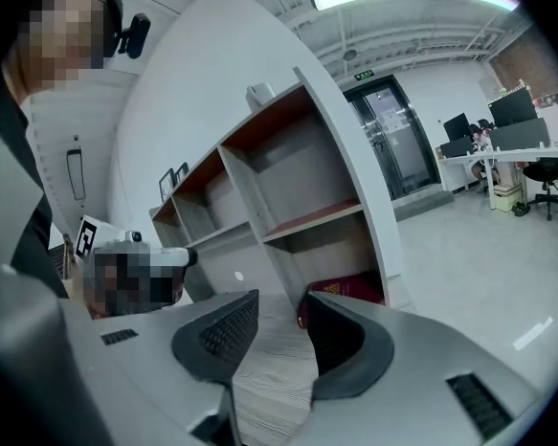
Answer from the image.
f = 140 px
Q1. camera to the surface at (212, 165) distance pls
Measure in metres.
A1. Somewhere near 0.427 m.

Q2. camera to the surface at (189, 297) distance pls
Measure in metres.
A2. Somewhere near 0.676 m.

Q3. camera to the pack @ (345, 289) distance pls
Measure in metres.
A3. Somewhere near 0.373 m.

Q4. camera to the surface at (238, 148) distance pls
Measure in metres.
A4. Somewhere near 0.406 m.

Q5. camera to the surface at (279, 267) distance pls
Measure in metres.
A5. Somewhere near 0.403 m.

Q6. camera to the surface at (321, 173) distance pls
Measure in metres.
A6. Somewhere near 0.385 m.

